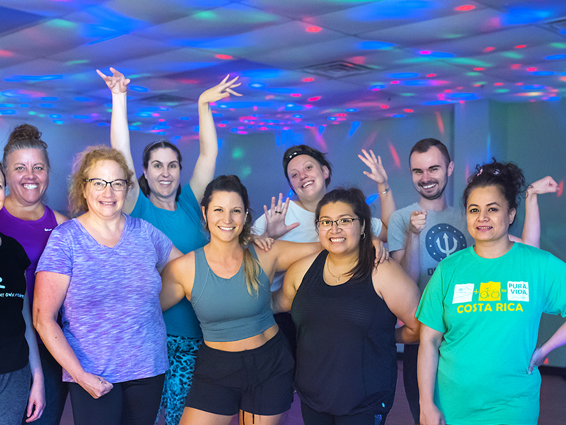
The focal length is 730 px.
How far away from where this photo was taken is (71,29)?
457 centimetres

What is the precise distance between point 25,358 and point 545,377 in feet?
19.8

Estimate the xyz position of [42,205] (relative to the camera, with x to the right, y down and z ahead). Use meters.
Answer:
(-0.91, -0.03, 2.74)

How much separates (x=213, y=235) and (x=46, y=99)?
4.98m

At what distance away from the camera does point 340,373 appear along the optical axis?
94.6 inches

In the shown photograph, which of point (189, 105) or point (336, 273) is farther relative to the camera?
point (189, 105)

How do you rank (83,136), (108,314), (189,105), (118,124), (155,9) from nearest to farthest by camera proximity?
(108,314) → (118,124) → (155,9) → (189,105) → (83,136)

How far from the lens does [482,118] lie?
7.27 metres

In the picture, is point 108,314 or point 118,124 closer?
point 108,314

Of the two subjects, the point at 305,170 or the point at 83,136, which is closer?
the point at 305,170

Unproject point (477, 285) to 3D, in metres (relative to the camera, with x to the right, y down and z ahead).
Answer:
(0.59, 0.22, 2.24)

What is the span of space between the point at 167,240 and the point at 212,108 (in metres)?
4.85

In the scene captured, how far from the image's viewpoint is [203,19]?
435 centimetres

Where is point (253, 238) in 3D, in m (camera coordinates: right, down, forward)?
(-0.11, 0.10, 2.73)

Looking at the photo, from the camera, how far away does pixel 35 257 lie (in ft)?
8.45

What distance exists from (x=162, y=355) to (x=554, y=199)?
18.7 ft

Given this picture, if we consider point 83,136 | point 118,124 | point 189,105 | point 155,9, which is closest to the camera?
point 118,124

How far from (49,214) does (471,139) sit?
5.45m

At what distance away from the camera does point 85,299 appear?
7.73 feet

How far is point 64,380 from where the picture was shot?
8.07 ft

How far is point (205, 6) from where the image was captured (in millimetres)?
4068

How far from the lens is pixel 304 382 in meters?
2.49

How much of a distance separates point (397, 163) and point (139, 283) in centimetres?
614
